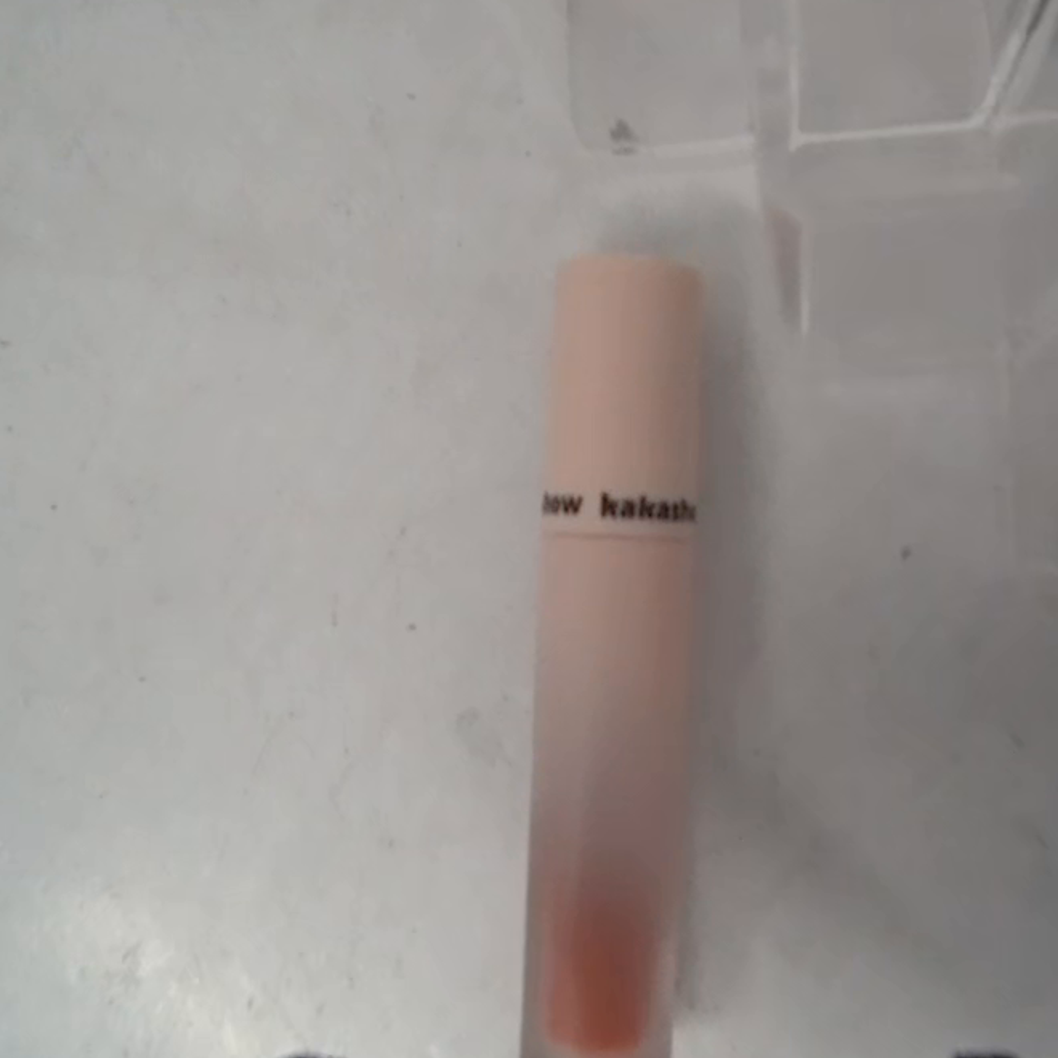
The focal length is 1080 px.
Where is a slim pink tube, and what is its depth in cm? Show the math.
Location: (616, 513)
Edge pixels: (535, 677), (690, 683)
Size in the image = sqrt((690 - 535)^2 + (683 - 677)^2) = 155 px
Physical size ≈ 1.8 cm
Depth = focal length * physical size / size in the image = 1080 * 1.8 / 155 = 12.5 cm
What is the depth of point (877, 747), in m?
0.135
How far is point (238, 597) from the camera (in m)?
0.149
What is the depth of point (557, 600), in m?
0.126
